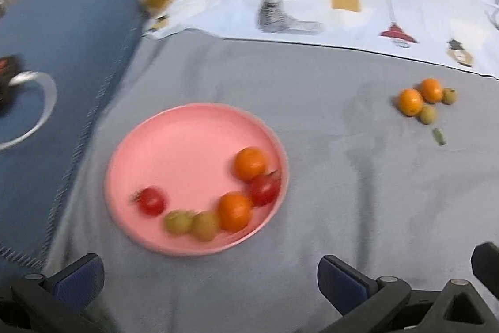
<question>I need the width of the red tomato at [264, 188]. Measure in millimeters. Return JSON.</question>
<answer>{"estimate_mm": 34}</answer>
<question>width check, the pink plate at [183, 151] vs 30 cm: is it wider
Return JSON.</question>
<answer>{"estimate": false}</answer>
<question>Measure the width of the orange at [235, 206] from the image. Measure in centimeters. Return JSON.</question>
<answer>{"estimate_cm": 3.3}</answer>
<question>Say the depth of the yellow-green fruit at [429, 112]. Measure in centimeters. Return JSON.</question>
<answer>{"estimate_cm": 39.1}</answer>
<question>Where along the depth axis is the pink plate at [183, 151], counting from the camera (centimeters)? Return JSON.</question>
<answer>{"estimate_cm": 39.3}</answer>
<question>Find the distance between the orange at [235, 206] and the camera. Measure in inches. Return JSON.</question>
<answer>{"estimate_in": 12.6}</answer>
